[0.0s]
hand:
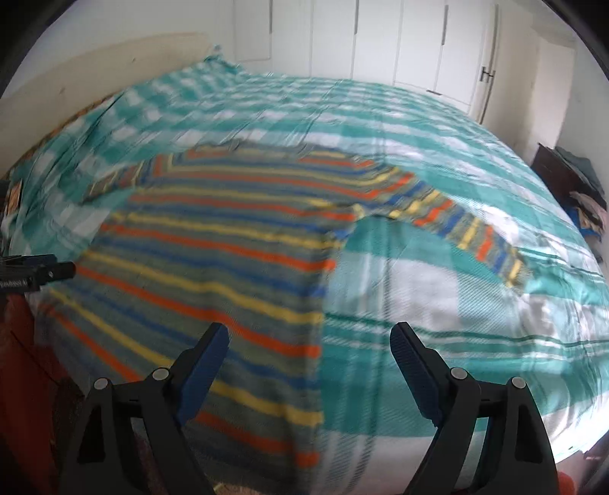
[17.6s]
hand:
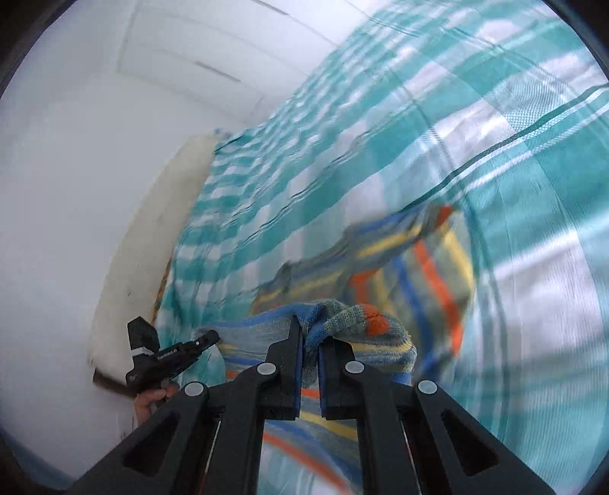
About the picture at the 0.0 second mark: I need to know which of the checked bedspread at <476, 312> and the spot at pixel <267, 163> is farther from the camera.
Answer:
the spot at pixel <267, 163>
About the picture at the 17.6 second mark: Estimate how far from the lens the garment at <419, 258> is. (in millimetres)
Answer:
Roughly 183 mm.
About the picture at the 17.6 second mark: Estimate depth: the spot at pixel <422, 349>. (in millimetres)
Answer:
Approximately 151 mm.
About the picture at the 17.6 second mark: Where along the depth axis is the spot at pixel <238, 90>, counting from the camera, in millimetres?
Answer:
The spot at pixel <238, 90> sits about 1640 mm away.
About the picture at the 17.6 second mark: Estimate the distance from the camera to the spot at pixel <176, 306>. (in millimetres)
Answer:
Approximately 753 mm.
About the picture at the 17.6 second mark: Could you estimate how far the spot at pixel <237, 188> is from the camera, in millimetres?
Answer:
Looks like 1026 mm.
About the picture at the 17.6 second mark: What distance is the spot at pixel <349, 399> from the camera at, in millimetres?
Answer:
Approximately 68 mm.
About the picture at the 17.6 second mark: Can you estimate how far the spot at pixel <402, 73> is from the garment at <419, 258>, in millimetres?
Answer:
Roughly 353 mm.
